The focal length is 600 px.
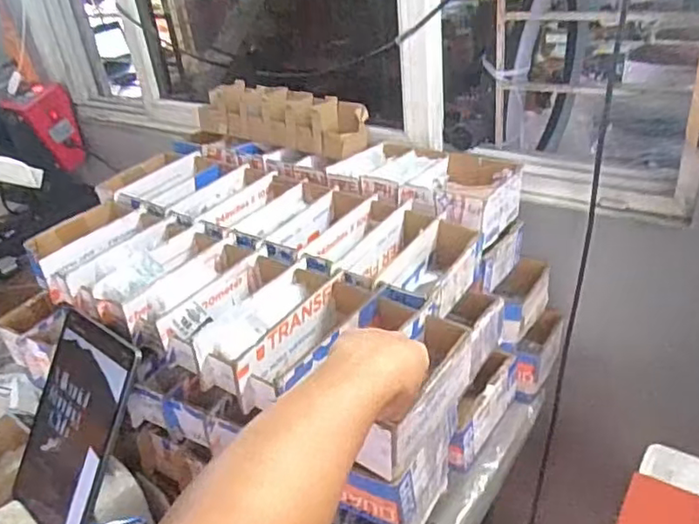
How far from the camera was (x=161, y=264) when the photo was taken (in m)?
0.813

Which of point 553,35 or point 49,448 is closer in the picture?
point 49,448

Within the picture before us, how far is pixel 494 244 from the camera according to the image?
87.1 centimetres

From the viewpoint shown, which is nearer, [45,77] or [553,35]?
[553,35]

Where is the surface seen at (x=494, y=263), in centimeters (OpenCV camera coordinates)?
(21.0, 0.2, 87.4)

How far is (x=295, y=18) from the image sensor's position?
1.874m

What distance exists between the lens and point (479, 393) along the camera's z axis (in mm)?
742

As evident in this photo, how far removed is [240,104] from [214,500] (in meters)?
0.894

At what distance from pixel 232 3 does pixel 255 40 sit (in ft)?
0.406

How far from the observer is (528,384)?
0.925 metres

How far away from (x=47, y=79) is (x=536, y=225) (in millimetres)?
1325

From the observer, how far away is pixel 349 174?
96.0 centimetres

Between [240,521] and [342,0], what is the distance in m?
1.784

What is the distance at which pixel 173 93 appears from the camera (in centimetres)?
145.8

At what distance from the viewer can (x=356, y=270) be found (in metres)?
0.762

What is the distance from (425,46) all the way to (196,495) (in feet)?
2.672

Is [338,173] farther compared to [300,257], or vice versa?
[338,173]

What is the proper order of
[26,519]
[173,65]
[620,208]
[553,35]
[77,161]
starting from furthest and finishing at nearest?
[77,161] → [173,65] → [553,35] → [620,208] → [26,519]

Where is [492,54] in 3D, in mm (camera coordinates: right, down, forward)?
(241, -352, 1020)

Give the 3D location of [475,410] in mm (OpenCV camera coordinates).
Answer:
(153, 181, 733)

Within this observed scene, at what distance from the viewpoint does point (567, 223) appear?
953 millimetres

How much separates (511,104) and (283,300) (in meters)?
0.610

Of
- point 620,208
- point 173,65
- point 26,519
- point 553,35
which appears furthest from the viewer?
point 173,65
